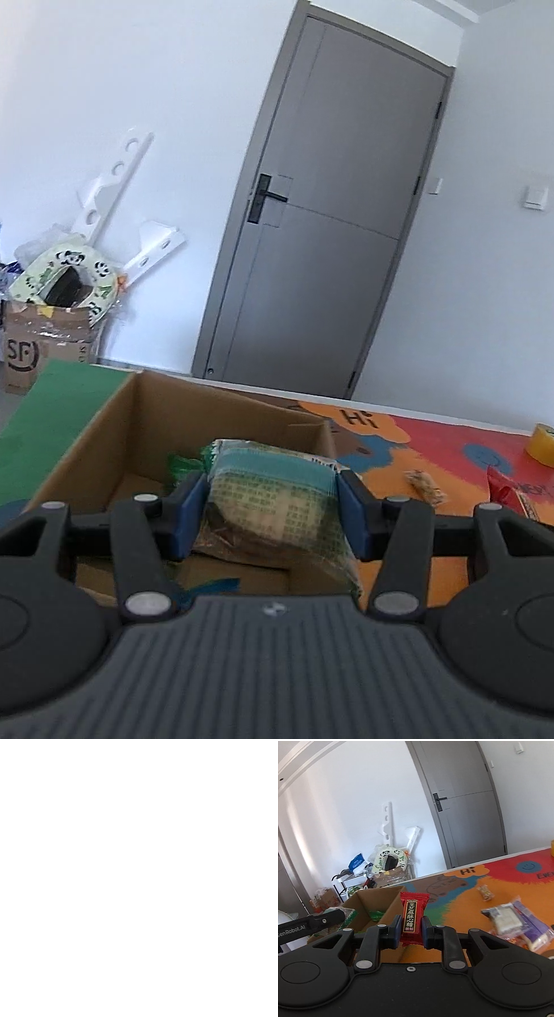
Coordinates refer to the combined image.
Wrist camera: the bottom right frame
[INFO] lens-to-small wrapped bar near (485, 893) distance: 0.36 m
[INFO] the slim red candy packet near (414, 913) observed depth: 0.14 m
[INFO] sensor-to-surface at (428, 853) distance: 1.98 m
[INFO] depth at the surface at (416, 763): 1.51 m
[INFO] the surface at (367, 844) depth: 2.01 m
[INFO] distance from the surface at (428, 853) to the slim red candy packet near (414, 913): 1.89 m
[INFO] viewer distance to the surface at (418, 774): 1.57 m
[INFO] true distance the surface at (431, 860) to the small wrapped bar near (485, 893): 1.68 m
